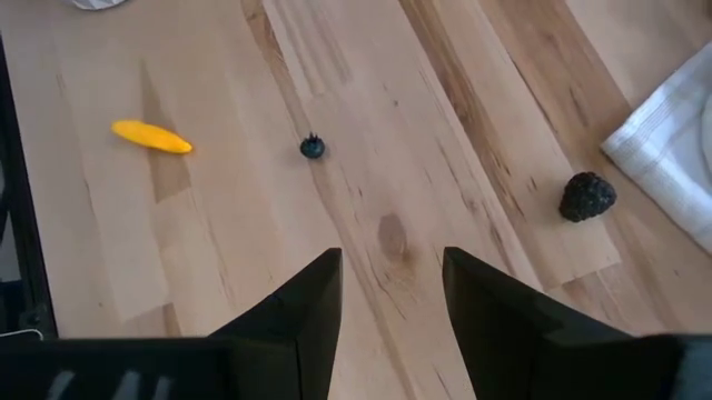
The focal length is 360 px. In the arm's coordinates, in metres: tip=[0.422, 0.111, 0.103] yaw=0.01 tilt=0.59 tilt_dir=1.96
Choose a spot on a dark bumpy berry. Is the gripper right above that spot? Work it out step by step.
Dark bumpy berry: at (586, 197)
Spot straight below the gripper: (425, 265)
Error right in the picture ≈ 0.084 m
Error up in the picture ≈ 0.034 m
Picture right, in the arm's axes = (cos(yaw), sin(yaw)) = (cos(0.01), sin(0.01)) = (1.000, 0.010)
Picture up, in the arm's axes = (-sin(yaw), cos(yaw)) = (-0.010, 1.000)
Move = error right × picture right + error up × picture up = 0.084 × (1.000, 0.010) + 0.034 × (-0.010, 1.000) = (0.084, 0.035) m
Goal = tip + move = (0.422, 0.111) + (0.084, 0.035) = (0.506, 0.146) m
Length of the move = √(0.084² + 0.035²) = 0.091 m
Lined up (within 0.02 m)? 0.091 ≥ 0.02, so no
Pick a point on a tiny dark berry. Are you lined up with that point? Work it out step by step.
Tiny dark berry: at (313, 147)
Spot straight below the gripper: (425, 265)
Error right in the picture ≈ -0.065 m
Error up in the picture ≈ 0.073 m
Picture right, in the arm's axes = (cos(yaw), sin(yaw)) = (cos(0.01), sin(0.01)) = (1.000, 0.010)
Picture up, in the arm's axes = (-sin(yaw), cos(yaw)) = (-0.010, 1.000)
Move = error right × picture right + error up × picture up = -0.065 × (1.000, 0.010) + 0.073 × (-0.010, 1.000) = (-0.066, 0.072) m
Goal = tip + move = (0.422, 0.111) + (-0.066, 0.072) = (0.356, 0.183) m
Length of the move = √((-0.066)² + 0.072²) = 0.098 m
Lined up (within 0.02 m)? 0.098 ≥ 0.02, so no
